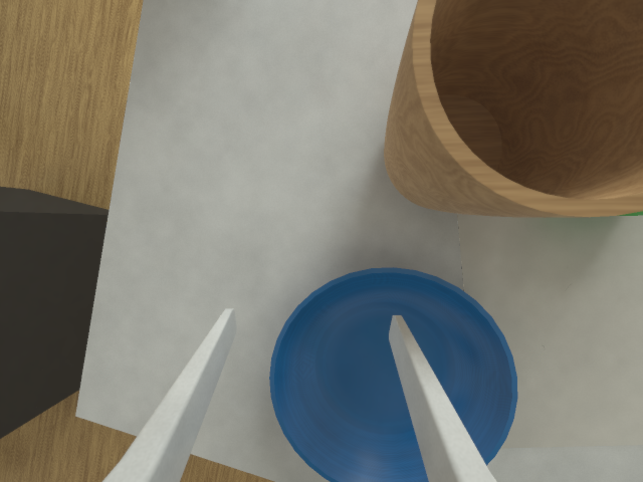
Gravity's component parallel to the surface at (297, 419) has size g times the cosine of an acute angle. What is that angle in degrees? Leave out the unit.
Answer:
43
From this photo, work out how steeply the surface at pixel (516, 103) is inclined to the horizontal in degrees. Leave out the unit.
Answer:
85
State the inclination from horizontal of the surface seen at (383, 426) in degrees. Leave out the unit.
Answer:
17
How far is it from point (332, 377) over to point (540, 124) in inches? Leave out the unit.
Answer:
7.7
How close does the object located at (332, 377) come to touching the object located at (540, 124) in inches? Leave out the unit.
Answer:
1.4
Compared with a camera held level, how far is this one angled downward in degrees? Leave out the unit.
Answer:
83
